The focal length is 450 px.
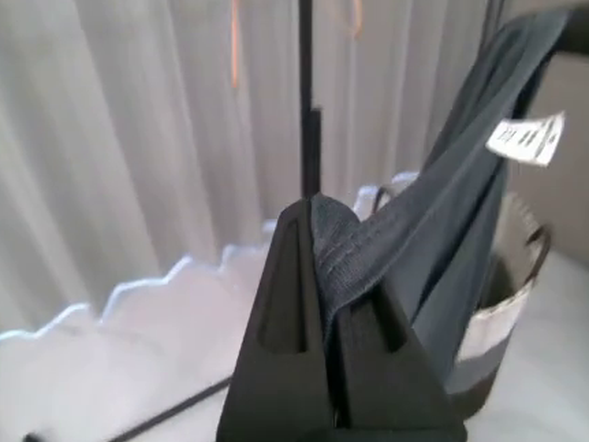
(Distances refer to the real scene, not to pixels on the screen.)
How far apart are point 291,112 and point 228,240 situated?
1.621ft

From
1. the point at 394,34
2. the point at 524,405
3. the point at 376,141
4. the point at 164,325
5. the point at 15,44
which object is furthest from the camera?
the point at 376,141

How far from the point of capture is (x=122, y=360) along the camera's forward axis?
48.86 inches

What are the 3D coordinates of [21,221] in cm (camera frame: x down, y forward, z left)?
(0.0, 116.2, 73.8)

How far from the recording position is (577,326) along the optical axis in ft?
4.28

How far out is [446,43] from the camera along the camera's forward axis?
1686 millimetres

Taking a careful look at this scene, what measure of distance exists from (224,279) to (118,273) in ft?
1.14

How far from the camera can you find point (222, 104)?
129.0 cm

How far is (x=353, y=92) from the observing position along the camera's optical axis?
1.56 m

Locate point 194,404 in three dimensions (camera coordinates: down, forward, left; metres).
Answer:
(0.471, 1.122, 0.256)

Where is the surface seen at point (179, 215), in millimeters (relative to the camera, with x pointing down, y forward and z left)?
(-16, 1429, 372)

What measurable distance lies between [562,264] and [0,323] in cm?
179.9

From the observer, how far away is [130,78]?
3.702 feet

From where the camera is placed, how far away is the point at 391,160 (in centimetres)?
187.4

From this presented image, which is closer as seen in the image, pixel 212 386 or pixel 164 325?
pixel 212 386

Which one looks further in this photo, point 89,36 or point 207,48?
point 207,48

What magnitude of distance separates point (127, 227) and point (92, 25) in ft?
1.90

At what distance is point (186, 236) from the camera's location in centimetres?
148.7

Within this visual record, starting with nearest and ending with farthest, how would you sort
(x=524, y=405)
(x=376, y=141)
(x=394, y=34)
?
(x=524, y=405), (x=394, y=34), (x=376, y=141)

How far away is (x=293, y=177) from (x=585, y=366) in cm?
101.9

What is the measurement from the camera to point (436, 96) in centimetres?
182.1

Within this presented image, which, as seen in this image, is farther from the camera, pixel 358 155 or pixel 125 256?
pixel 358 155

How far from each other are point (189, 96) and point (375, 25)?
0.69 m
